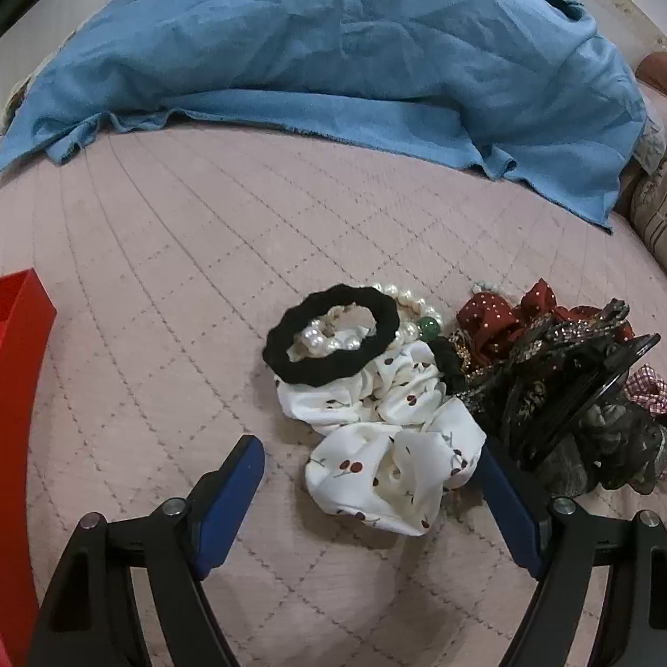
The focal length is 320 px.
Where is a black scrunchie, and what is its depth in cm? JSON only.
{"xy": [341, 364], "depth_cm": 11.7}
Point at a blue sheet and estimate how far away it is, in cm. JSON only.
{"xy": [367, 79], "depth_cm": 27.3}
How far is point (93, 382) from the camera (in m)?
0.11
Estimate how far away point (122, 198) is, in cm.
17.6
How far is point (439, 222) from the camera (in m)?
0.24
